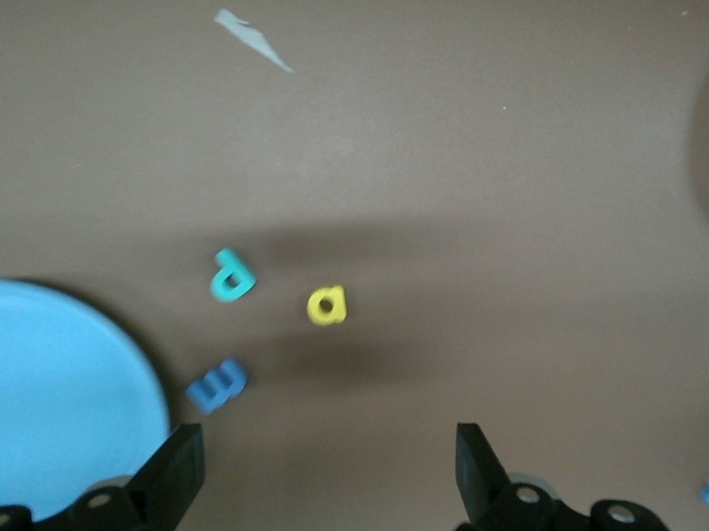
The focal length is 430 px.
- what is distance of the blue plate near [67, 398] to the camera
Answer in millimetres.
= 286
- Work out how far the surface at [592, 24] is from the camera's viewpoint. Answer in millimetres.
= 294
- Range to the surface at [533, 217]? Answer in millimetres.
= 312
